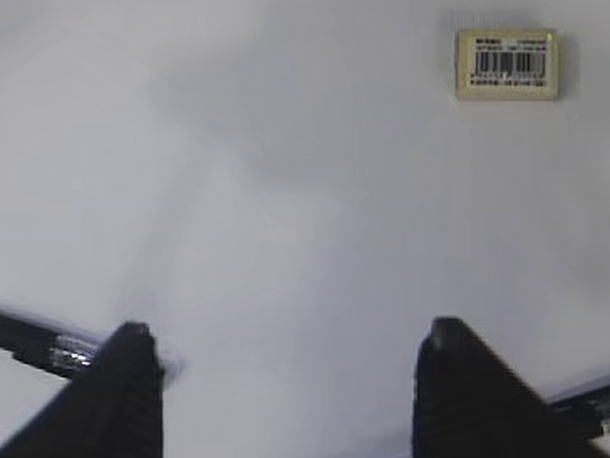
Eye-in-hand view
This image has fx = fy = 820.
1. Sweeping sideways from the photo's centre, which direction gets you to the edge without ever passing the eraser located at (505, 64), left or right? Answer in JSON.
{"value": "left"}
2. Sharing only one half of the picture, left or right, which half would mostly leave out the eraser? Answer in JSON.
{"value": "left"}
